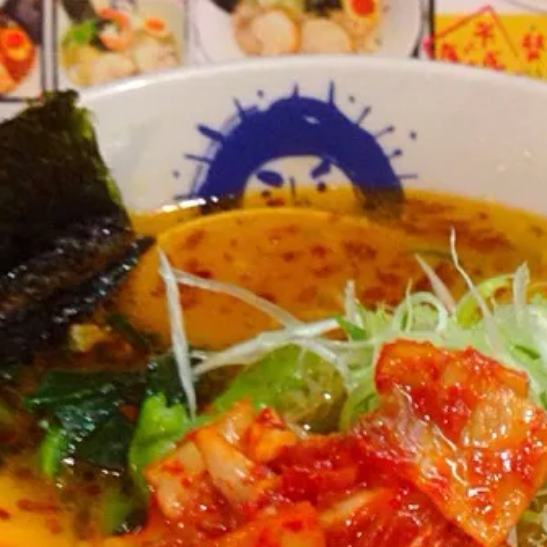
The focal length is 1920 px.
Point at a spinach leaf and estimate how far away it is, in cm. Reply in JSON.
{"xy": [87, 417], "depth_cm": 37.1}
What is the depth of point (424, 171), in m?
0.40
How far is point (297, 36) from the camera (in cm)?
46.5
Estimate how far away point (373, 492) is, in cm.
32.9
